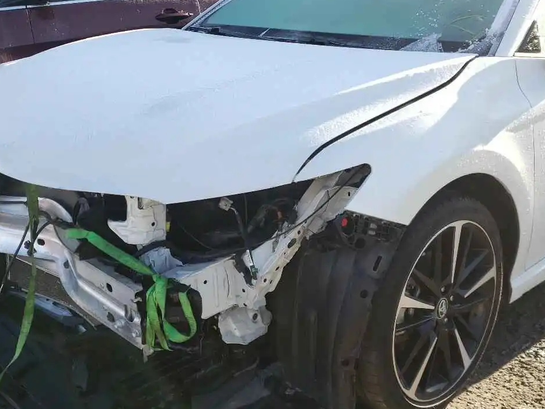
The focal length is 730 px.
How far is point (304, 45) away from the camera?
2.92 metres

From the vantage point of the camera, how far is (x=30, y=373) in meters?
2.62

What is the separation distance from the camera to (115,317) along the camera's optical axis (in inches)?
87.1

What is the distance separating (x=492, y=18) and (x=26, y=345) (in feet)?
7.01

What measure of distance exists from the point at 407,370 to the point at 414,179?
701mm

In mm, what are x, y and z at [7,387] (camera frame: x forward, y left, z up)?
(2627, 918, -635)

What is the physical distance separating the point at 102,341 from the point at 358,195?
102cm

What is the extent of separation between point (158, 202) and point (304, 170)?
44 cm

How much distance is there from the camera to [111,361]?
2.50m

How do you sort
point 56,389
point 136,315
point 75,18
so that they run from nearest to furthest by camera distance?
1. point 136,315
2. point 56,389
3. point 75,18

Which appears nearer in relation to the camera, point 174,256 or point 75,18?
point 174,256

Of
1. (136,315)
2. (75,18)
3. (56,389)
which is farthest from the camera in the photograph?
(75,18)

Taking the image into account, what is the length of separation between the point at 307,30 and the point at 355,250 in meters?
1.28

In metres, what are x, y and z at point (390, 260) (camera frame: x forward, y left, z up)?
(2.23, -0.36, -0.17)

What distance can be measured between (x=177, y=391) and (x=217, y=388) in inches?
5.0

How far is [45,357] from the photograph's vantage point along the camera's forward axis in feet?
8.68

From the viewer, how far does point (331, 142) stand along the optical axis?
7.01 feet

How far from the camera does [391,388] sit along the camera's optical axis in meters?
2.40

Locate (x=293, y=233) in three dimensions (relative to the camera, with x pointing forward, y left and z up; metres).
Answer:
(2.18, -0.06, -0.09)

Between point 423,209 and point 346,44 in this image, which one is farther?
point 346,44

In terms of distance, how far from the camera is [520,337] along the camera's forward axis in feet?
10.3

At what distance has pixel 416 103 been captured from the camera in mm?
2332
